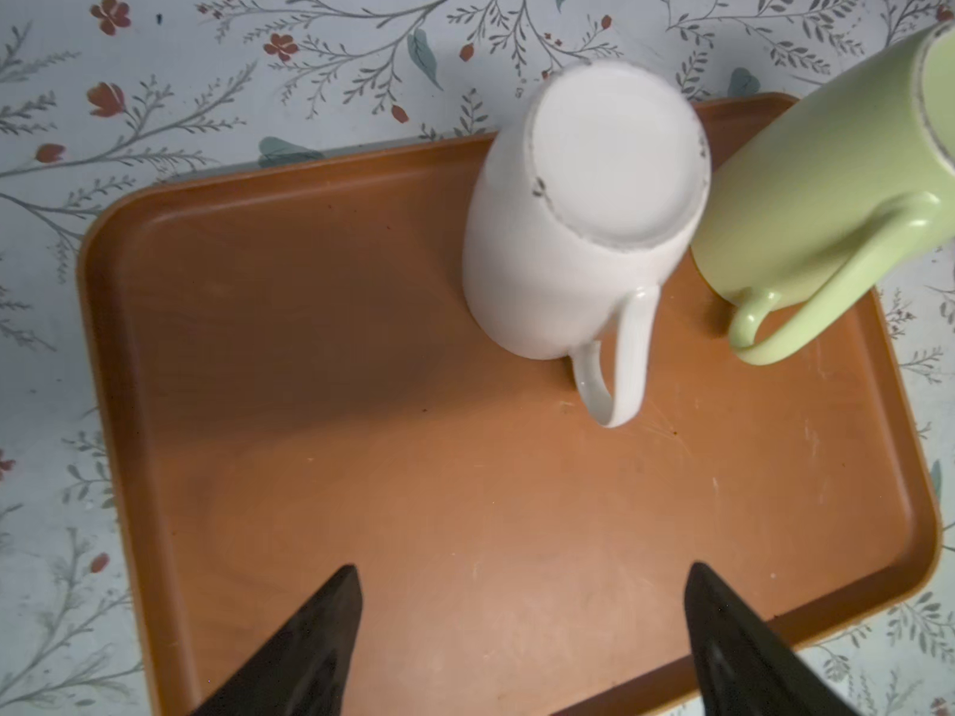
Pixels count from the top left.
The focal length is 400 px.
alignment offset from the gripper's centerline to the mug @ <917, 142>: 12.2cm to the right, 8.8cm up
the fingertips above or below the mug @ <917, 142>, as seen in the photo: below
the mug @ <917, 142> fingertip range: 16.8cm
